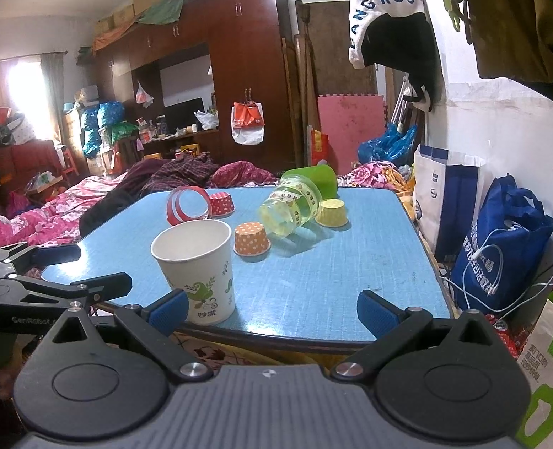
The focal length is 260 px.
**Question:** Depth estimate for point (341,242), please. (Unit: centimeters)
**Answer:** 34.3 centimeters

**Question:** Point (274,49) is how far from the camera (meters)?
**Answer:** 2.096 meters

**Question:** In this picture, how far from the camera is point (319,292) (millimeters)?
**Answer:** 260 millimeters

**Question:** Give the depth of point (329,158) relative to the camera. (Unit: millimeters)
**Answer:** 2674 millimeters

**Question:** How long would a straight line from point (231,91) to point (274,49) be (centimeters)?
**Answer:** 59.7 centimeters

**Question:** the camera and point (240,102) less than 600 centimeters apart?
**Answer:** yes

